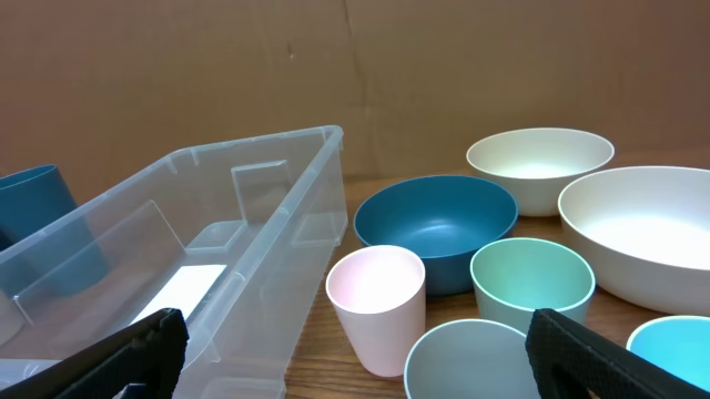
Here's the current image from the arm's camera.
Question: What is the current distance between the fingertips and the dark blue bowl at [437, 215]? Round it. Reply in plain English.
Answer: The straight-line distance between the gripper tips and the dark blue bowl is 38 cm.

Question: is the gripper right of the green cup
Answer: no

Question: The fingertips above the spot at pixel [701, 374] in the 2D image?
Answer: Yes.

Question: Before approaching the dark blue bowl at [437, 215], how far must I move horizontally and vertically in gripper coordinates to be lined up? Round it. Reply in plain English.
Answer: In gripper coordinates, pointing the fingers straight at the dark blue bowl at [437, 215] calls for a shift of 11 cm right and 14 cm down.

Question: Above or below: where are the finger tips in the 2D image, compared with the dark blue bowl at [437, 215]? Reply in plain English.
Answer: In the 2D image, the finger tips are below the dark blue bowl at [437, 215].

